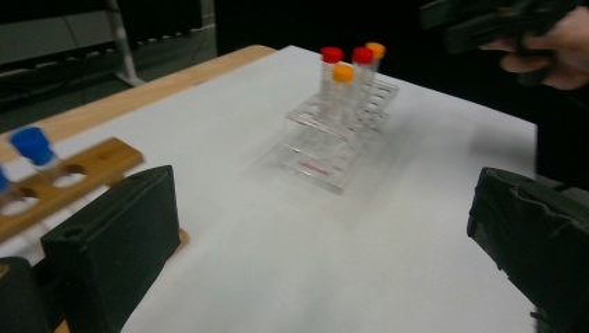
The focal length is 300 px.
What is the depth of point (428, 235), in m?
0.301
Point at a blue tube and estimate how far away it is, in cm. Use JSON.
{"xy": [34, 147], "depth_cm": 17.1}
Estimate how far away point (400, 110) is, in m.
0.498
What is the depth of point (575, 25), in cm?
28.2
